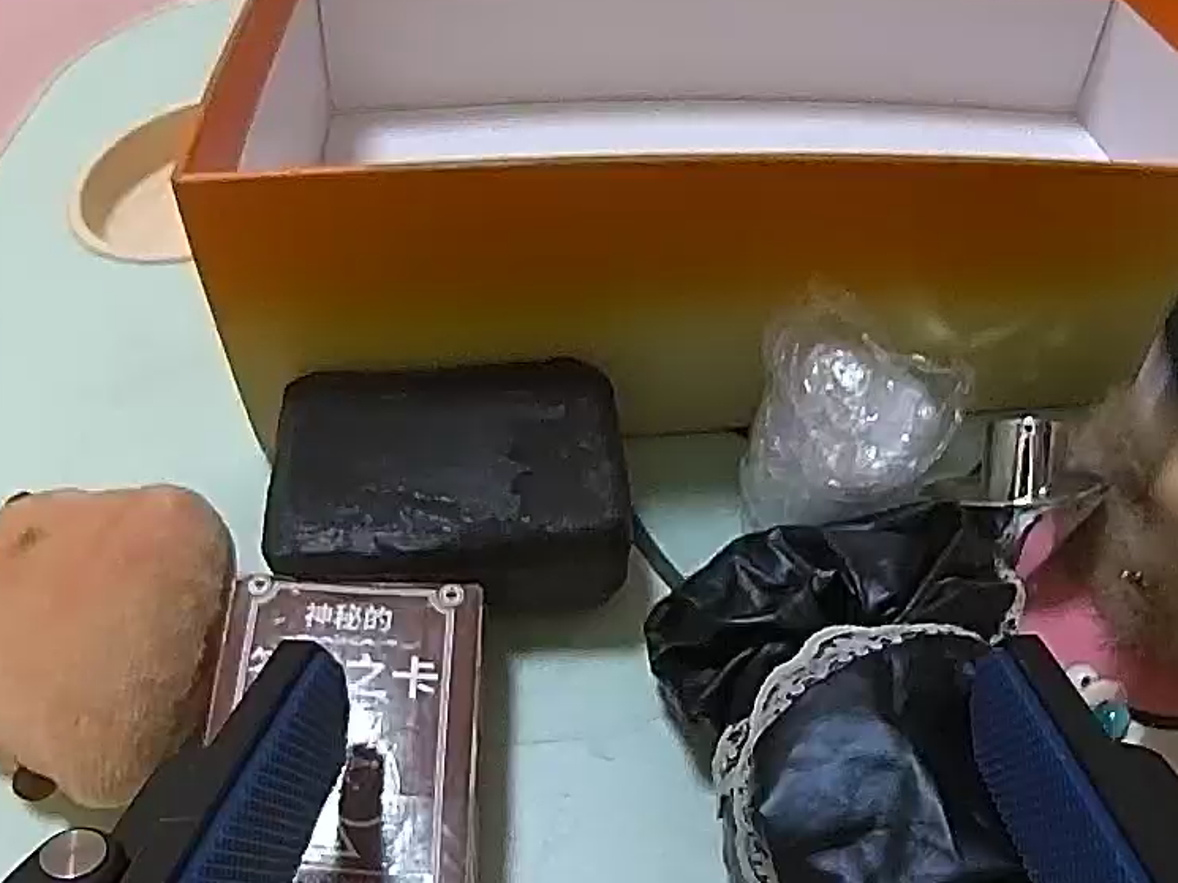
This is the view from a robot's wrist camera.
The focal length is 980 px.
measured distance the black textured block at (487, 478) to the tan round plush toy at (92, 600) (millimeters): 66
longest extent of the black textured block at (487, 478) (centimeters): 5.8
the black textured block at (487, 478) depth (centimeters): 15.3
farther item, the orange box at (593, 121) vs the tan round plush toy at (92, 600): orange box
